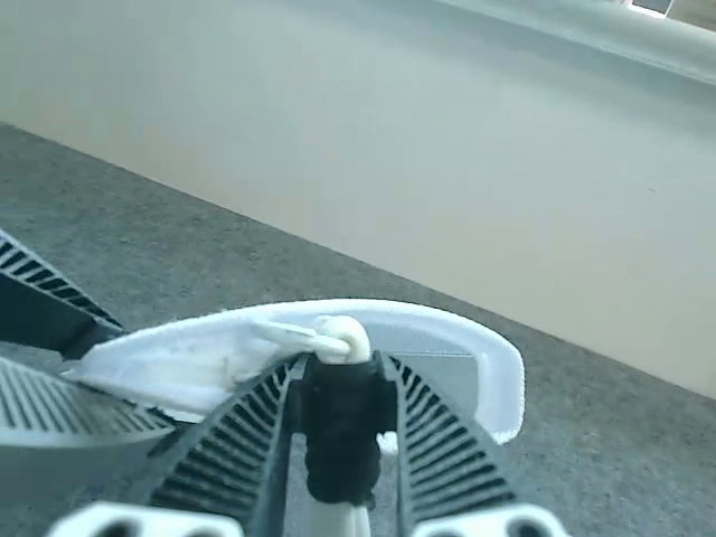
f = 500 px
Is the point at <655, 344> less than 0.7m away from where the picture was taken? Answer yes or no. yes
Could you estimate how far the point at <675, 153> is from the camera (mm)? 424mm
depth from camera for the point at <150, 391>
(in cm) 14.4cm
